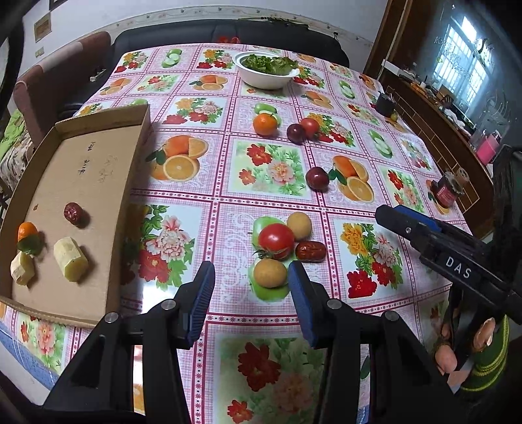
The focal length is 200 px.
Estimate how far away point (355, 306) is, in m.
0.165
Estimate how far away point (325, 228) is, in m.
0.213
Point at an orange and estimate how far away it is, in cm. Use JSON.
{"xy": [265, 124], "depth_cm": 26.6}
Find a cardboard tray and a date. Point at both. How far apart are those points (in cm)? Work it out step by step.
Cardboard tray: pixel (85, 161), depth ≈ 20.9 cm
Date: pixel (307, 250), depth ≈ 17.7 cm
Gap across the image ≈ 30.9 cm
Depth gap = 20.9 - 17.7 = 3.2 cm
Distance = sqrt(gap across the image^2 + depth gap^2) = sqrt(30.9^2 + 3.2^2) = 31.1 cm
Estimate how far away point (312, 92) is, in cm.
41.1
